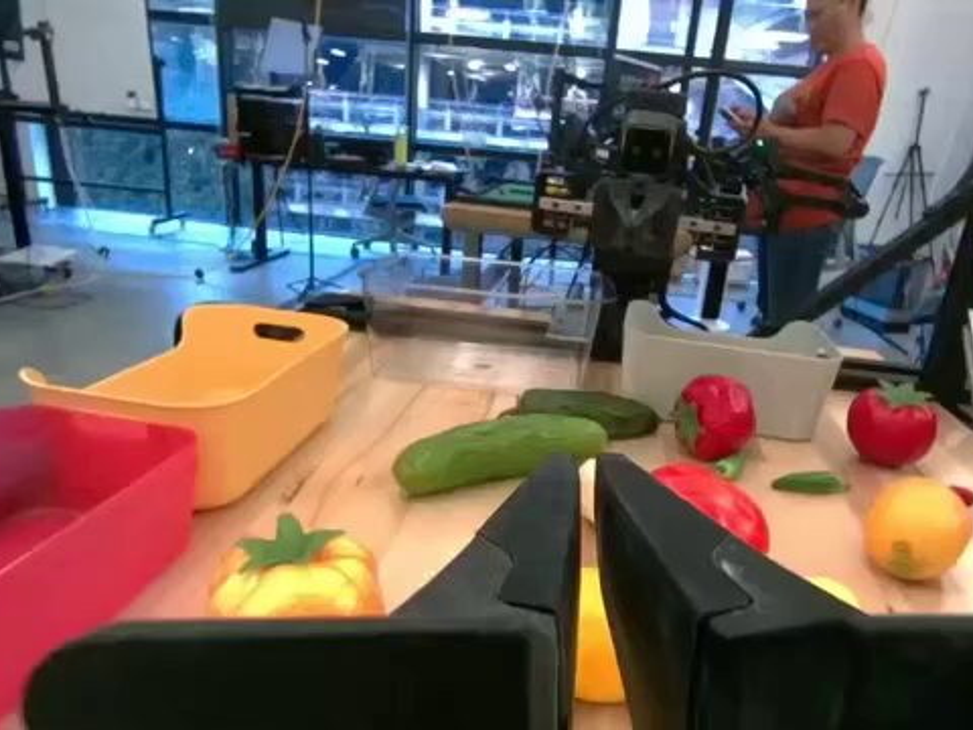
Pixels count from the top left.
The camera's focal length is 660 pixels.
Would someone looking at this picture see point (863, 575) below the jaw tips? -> yes
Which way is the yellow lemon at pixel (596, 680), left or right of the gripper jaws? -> right
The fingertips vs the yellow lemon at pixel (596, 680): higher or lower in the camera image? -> higher
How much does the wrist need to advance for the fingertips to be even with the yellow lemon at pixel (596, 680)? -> 12 centimetres
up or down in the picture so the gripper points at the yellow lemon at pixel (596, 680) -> down
